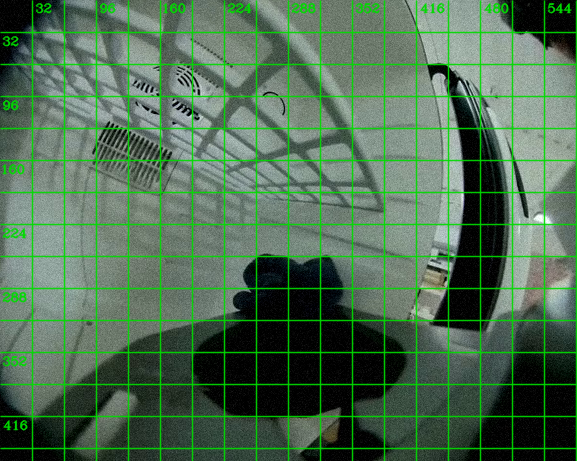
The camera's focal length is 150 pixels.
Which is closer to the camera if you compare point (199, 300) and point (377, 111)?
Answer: point (377, 111)
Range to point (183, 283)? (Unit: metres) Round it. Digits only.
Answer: 0.17
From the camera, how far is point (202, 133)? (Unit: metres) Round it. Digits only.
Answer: 0.08
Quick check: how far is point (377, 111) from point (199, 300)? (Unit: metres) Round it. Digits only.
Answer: 0.33
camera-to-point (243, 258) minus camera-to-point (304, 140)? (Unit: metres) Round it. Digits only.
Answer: 0.14
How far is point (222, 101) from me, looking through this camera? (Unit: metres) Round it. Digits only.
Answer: 0.15
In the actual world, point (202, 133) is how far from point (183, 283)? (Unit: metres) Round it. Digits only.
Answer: 0.18
